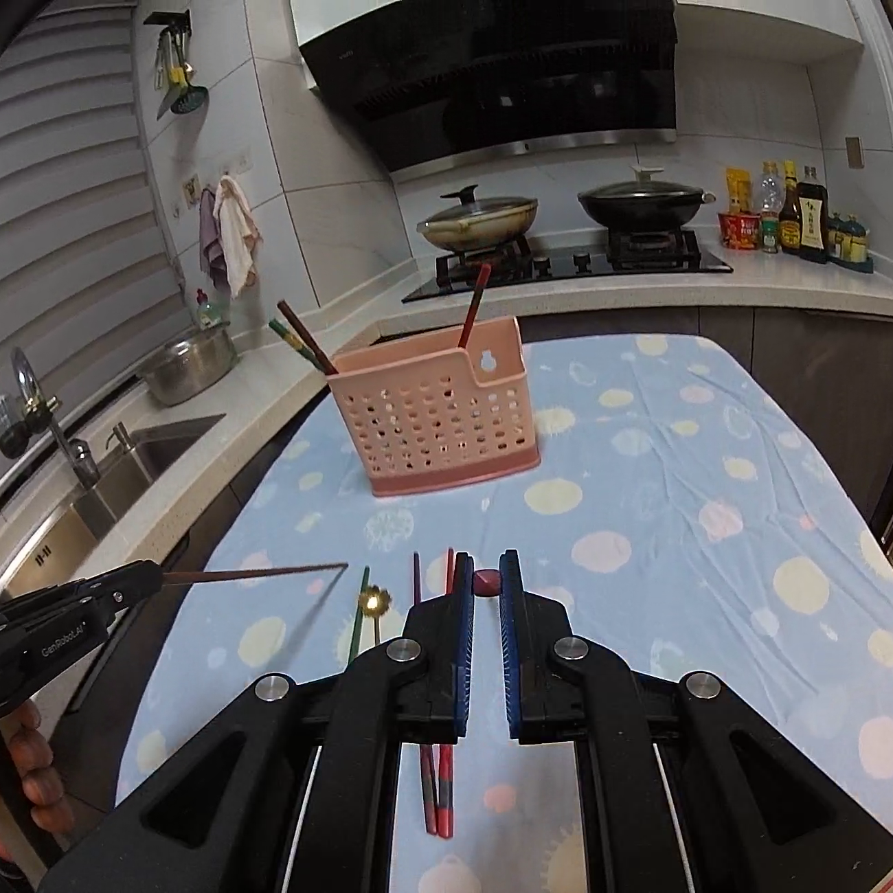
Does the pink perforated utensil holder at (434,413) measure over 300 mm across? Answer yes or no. No
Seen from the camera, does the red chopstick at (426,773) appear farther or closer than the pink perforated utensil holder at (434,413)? Closer
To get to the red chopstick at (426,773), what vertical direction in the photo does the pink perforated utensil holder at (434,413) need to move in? Down
